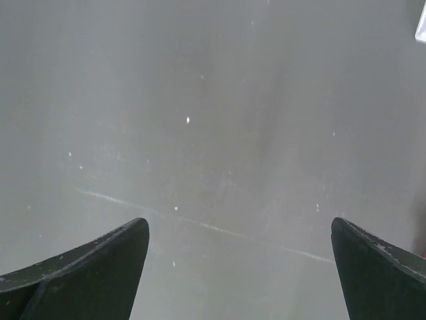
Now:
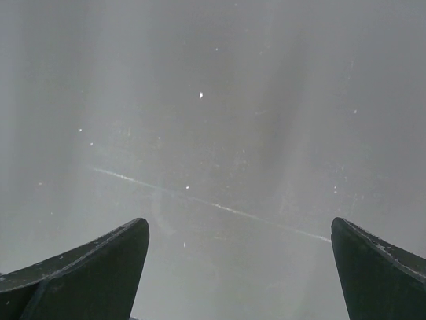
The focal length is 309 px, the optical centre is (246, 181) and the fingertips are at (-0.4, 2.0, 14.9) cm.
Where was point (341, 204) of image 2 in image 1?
[323, 222]
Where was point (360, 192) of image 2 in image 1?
[341, 209]
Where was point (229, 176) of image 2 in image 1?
[216, 196]
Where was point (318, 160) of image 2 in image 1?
[301, 180]
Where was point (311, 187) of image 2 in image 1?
[295, 206]
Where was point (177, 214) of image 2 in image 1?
[166, 234]
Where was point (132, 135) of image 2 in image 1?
[121, 158]
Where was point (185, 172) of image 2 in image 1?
[173, 193]
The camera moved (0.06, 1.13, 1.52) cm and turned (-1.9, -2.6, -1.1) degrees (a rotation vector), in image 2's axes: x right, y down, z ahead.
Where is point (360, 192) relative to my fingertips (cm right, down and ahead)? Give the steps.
In image 1: (341, 209)
Lens distortion: small
With the camera's turn undone = (341, 209) rotated by (1.9, 2.6, 1.1) degrees = (356, 201)
Disparity in y = 201 - 192 = 9 px, too small to triangulate
Depth ≈ 34.1 cm
Right of the camera = (x - centre x) × depth / focal length = (360 - 246) × 34.1 / 309 = 12.6 cm
Down from the camera = (y - centre y) × depth / focal length = (192 - 181) × 34.1 / 309 = 1.2 cm
From the fingertips = (right, down, depth) - fingertips = (12.6, 1.2, 34.1) - (-0.4, 2.0, 14.9) = (13.0, -0.8, 19.2) cm
Would the fingertips close on that exact spot? no
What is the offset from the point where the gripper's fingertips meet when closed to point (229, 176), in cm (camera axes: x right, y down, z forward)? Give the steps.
In image 1: (216, 196)
Lens distortion: small
With the camera's turn undone = (216, 196) rotated by (1.9, 2.6, 1.1) degrees = (230, 185)
Disparity in y = 185 - 176 = 9 px, too small to triangulate
Depth ≈ 35.7 cm
Right of the camera = (x - centre x) × depth / focal length = (229 - 246) × 35.7 / 309 = -2.0 cm
Down from the camera = (y - centre y) × depth / focal length = (176 - 181) × 35.7 / 309 = -0.6 cm
From the fingertips = (right, down, depth) - fingertips = (-2.0, -0.6, 35.7) - (-0.4, 2.0, 14.9) = (-1.6, -2.6, 20.8) cm
Would the fingertips close on that exact spot? no
